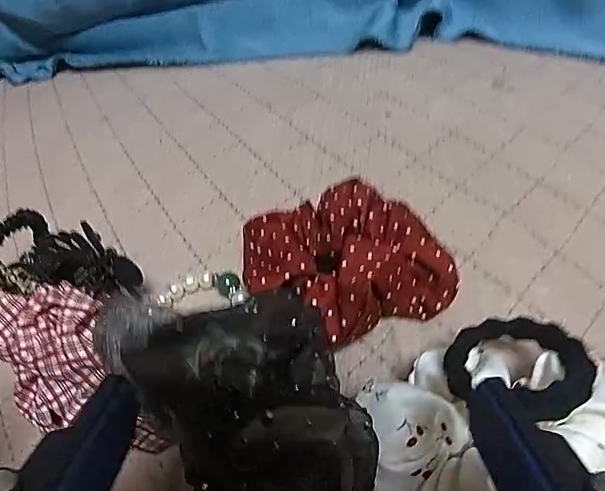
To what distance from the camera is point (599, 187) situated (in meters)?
0.240

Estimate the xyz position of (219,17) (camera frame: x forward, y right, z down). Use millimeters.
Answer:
(442, -82, -224)

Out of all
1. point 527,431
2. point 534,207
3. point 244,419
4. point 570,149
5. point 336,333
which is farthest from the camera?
point 570,149

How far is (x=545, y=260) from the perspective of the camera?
216mm

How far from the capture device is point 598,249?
0.213 metres

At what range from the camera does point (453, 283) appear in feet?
0.659

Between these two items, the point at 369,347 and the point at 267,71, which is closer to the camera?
the point at 369,347

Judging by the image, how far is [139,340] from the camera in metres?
0.124

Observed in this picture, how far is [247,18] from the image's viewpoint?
0.437 metres

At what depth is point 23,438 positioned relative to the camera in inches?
7.74

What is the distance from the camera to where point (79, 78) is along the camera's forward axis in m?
0.482

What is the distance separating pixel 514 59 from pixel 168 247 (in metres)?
0.300

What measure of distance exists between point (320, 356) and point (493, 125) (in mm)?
229

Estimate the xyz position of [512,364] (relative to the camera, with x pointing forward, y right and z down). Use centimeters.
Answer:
(16.3, 7.6, 4.3)

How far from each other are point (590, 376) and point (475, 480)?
0.052 m

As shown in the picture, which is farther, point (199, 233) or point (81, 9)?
point (81, 9)

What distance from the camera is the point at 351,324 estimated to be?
0.197m

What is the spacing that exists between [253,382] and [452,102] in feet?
0.876

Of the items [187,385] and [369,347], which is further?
[369,347]

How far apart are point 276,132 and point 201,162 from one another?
5.5cm

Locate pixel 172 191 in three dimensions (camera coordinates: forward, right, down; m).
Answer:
(0.304, -0.082, -0.034)

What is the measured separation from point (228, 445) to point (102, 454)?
0.039 meters

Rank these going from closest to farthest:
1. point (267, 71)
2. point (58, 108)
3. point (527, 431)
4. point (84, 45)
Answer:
point (527, 431) < point (267, 71) < point (58, 108) < point (84, 45)
